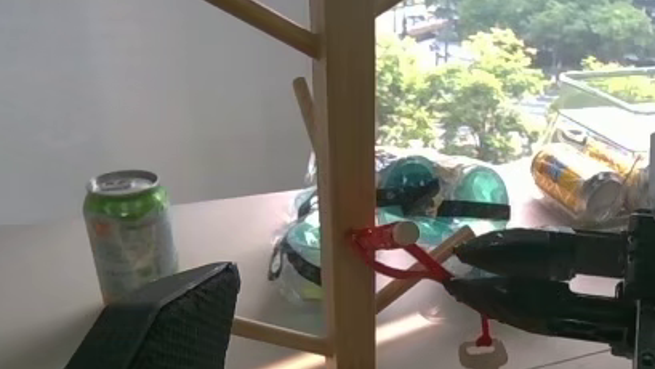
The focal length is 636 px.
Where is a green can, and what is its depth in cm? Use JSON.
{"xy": [129, 237], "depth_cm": 47.0}
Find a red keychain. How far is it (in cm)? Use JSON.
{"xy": [420, 260], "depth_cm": 26.2}
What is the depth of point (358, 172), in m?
0.253
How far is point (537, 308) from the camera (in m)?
0.268
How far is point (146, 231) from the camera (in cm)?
47.4
